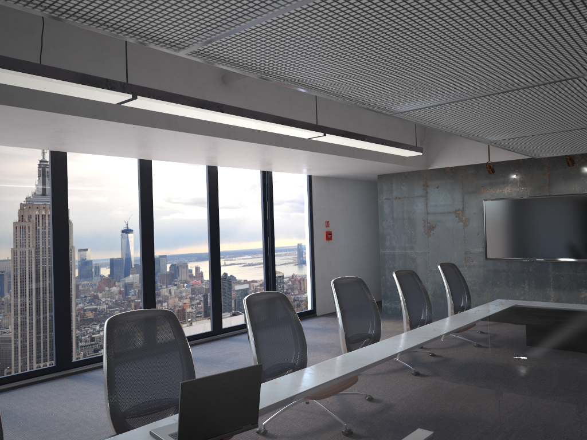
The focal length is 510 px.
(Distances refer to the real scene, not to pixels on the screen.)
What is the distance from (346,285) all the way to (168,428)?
2.32 m

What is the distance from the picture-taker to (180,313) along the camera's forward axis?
7098 mm

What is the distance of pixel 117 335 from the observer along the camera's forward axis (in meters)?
2.61

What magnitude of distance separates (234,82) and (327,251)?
4.82 m

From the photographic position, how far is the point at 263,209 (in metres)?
8.41

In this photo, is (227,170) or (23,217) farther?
(227,170)

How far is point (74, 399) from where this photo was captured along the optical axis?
4.96 meters

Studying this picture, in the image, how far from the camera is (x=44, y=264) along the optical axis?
572cm

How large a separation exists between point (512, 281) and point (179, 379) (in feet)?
21.2

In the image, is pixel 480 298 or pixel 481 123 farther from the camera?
pixel 480 298

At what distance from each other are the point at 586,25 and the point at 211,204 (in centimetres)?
613

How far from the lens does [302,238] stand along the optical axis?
9.07 m

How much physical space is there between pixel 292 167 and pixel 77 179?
123 inches

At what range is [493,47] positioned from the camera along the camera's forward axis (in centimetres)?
213

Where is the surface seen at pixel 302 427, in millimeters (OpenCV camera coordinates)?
(37, 871, 2136)

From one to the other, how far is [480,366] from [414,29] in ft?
6.53

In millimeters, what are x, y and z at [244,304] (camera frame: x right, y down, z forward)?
(-310, 535, 3218)

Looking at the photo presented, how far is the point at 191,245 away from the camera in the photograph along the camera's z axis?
7.28 metres

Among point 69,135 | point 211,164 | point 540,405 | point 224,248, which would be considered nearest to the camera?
point 540,405

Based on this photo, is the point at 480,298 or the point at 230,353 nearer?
the point at 230,353

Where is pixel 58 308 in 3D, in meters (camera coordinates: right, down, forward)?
(-2.69, 1.01, 5.80)

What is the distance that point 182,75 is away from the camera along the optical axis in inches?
191

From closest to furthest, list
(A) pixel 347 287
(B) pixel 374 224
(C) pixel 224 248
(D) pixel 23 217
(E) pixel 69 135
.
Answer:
(A) pixel 347 287, (E) pixel 69 135, (D) pixel 23 217, (C) pixel 224 248, (B) pixel 374 224
